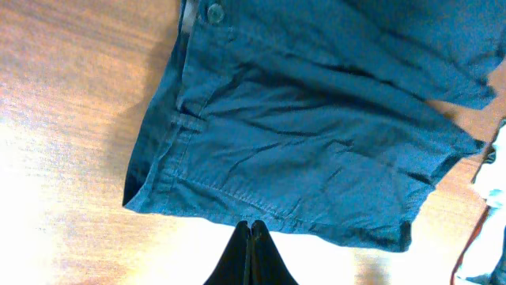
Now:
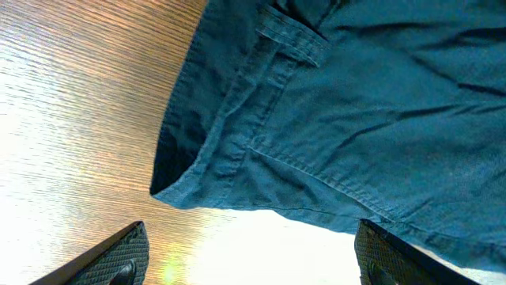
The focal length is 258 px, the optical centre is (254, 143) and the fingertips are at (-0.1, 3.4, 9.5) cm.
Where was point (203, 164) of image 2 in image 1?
[149, 184]
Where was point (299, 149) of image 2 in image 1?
[205, 174]
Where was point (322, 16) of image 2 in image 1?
[199, 110]
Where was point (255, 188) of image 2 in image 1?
[184, 200]
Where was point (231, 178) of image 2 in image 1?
[167, 193]
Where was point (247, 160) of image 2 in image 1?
[176, 183]
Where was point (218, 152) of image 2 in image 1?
[158, 179]
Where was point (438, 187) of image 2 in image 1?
[295, 188]
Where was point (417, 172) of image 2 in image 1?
[278, 181]
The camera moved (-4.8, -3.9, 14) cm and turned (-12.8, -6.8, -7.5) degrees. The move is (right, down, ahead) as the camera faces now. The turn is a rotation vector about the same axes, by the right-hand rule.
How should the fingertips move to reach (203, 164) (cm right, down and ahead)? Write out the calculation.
Match in image 1: (149, 184)
Lens distortion: small
With the camera's turn undone = (149, 184) rotated by (12.8, 6.8, 7.5) degrees = (183, 114)
Shift in y = 114 - 164 = -50 px
Pixels from centre = 114 - 143 = -29 px
Depth = (focal length * move down - pixels from centre * move ahead) / shift = (258 * (-3.9) - (-29) * 14) / (-50) = (-1006.2 - (-406)) / (-50) = -600.2 / (-50) = 12.0 cm
Right of the camera = (x - centre x) * depth / focal length = (203 - 254) * 12.0 / 258 = -2.4 cm
Down from the camera = (y - centre y) * depth / focal length = (164 - 143) * 12.0 / 258 = 1.0 cm
Offset = (right, down, depth) - fingertips = (-2.4, 1.0, 12.0) - (-0.1, 3.4, 9.5) = (-2.3, -2.4, 2.5) cm
Between the fingers? no
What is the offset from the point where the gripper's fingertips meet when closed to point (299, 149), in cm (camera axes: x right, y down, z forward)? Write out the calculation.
Match in image 1: (205, 174)
Lens distortion: small
With the camera's turn undone = (205, 174) rotated by (12.8, 6.8, 7.5) degrees = (236, 112)
Shift in x = 236 - 299 = -63 px
Pixels from centre = 236 - 254 = -18 px
Depth = (focal length * move right - pixels from centre * move ahead) / shift = (258 * (-4.8) - (-18) * 14) / (-63) = (-1238.4 - (-252)) / (-63) = -986.4 / (-63) = 15.7 cm
Right of the camera = (x - centre x) * depth / focal length = (299 - 254) * 15.7 / 258 = 2.7 cm
Down from the camera = (y - centre y) * depth / focal length = (149 - 143) * 15.7 / 258 = 0.4 cm
Offset = (right, down, depth) - fingertips = (2.7, 0.4, 15.7) - (-0.1, 3.4, 9.5) = (2.8, -3.0, 6.2) cm
Between the fingers? no
